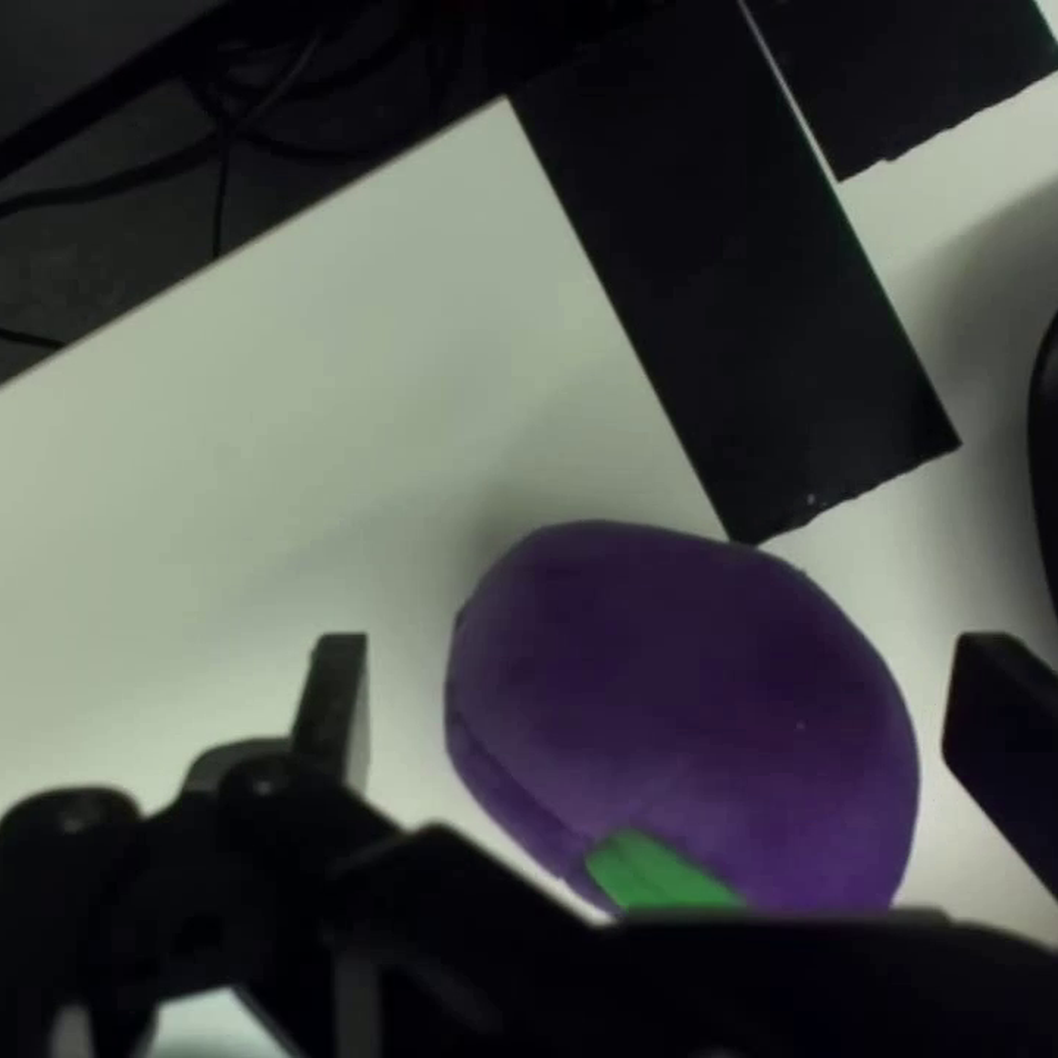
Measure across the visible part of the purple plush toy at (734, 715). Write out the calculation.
Physical span: about 7.7 cm
Edge pixels: (444, 715), (907, 715)
Span in pixels = 907 - 444 = 463 px
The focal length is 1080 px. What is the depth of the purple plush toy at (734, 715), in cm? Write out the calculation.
Depth = focal length * physical span / span in pixels = 1080 * 7.7 / 463 = 18.0 cm
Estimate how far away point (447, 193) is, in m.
0.221
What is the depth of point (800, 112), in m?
0.216
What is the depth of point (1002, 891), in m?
0.230
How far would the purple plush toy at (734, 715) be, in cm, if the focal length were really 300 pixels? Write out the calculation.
Depth = focal length * physical span / span in pixels = 300 * 7.7 / 463 = 5.0 cm
